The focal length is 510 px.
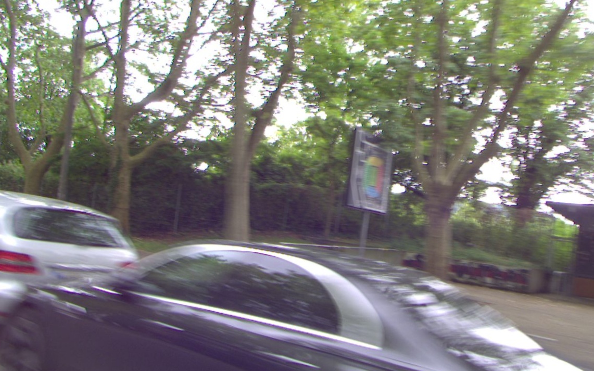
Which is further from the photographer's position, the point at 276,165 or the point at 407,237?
the point at 276,165

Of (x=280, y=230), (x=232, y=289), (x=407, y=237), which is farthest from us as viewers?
(x=280, y=230)

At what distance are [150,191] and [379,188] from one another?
11.3m

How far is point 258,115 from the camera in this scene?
16258mm

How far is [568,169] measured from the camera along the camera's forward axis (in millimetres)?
22908

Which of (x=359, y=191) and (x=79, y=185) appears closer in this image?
(x=359, y=191)

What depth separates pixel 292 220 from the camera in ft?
84.2

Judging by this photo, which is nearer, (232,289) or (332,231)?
(232,289)

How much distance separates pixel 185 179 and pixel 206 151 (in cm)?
174

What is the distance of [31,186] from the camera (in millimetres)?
27183

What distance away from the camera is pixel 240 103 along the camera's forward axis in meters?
7.91

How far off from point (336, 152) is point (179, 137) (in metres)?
8.36

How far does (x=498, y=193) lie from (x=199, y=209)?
52.6 ft

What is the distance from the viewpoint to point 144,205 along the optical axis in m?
25.0

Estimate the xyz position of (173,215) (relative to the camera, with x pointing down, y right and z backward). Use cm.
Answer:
(147, -609, -2662)

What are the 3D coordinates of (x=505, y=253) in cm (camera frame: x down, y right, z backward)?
(268, 863, -2033)

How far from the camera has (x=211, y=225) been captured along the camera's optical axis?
25.5 meters

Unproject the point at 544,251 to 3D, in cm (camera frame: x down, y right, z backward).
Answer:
(247, 979, -1926)

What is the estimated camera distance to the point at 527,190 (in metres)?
25.7

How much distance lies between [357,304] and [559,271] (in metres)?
20.8

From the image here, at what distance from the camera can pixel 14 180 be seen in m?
32.0

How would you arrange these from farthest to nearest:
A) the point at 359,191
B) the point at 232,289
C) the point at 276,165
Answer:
the point at 276,165, the point at 359,191, the point at 232,289

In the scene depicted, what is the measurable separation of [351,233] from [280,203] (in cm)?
364
